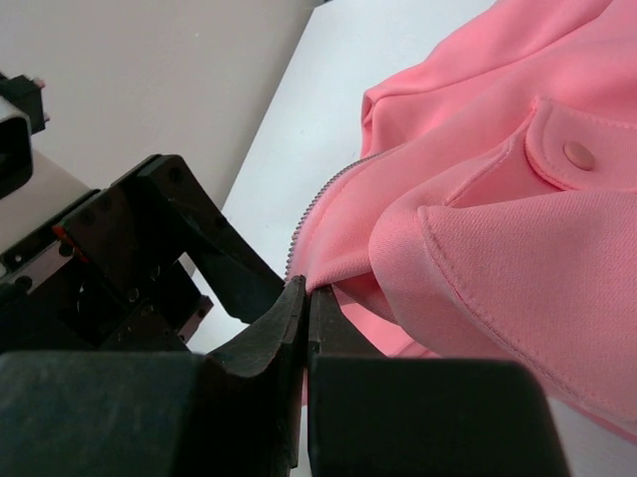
**Question:** Estimate the camera's range to the point at (167,109).
**Answer:** approx. 697 millimetres

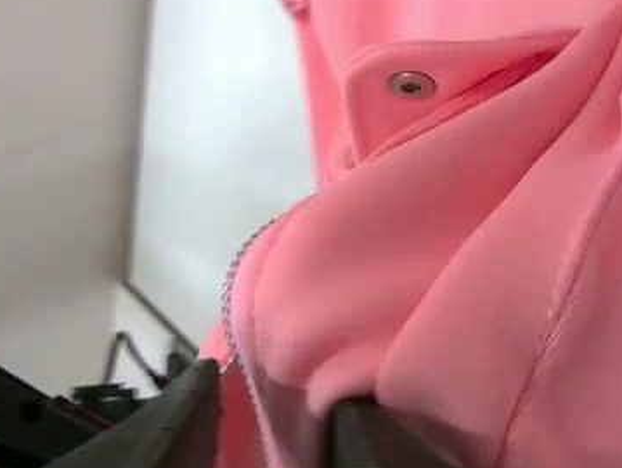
**Question:** Estimate the camera's range to the jacket @ (560,189).
**Answer:** approx. 131 millimetres

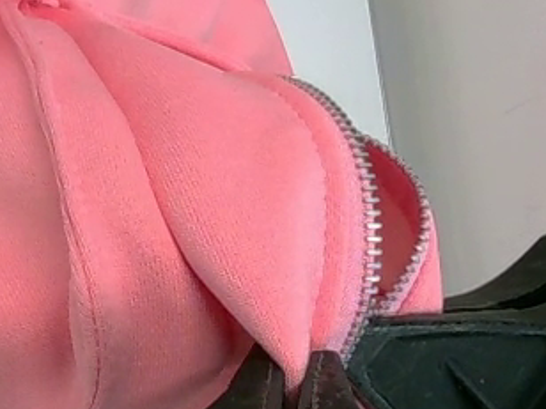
**Question:** Estimate the camera's range to the light zipper teeth @ (371,218).
**Answer:** approx. 151 millimetres

